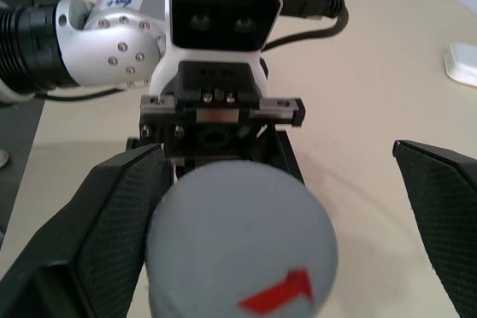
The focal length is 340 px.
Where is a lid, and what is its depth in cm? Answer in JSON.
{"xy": [241, 247], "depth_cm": 7.6}
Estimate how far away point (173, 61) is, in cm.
16.3
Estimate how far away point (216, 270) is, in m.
0.07
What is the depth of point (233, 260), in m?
0.07
